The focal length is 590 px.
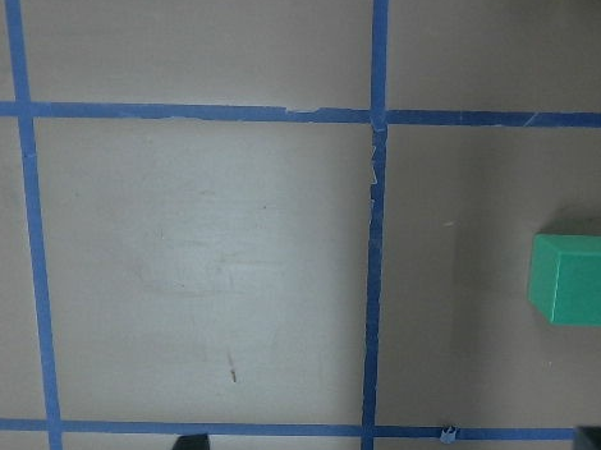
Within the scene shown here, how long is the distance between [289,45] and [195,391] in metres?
0.261

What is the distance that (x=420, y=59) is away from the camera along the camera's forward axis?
0.389 m

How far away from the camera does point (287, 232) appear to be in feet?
1.379

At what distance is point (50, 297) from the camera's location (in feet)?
1.449

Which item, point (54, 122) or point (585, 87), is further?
point (54, 122)

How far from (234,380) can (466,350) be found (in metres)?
0.174

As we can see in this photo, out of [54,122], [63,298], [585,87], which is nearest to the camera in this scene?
[585,87]

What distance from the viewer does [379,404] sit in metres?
0.446

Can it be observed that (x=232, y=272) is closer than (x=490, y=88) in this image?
No

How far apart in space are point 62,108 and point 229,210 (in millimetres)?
130

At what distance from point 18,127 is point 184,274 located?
0.488ft

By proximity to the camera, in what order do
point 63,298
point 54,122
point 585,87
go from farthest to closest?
point 63,298 → point 54,122 → point 585,87

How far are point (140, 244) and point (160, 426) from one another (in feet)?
0.471

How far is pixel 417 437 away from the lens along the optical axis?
0.451 metres

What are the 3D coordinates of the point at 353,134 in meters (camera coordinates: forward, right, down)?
(0.402, 0.036, -0.061)

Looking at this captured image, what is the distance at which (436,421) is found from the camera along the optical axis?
0.446 m

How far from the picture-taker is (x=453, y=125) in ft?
1.302

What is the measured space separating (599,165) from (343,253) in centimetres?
18.7

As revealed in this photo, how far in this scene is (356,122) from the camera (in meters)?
0.400

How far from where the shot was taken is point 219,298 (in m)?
0.434

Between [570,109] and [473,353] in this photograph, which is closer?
[570,109]

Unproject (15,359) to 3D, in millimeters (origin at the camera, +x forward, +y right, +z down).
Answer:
(454, -211, 100)

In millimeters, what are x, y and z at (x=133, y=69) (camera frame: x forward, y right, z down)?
(402, -110, -103)
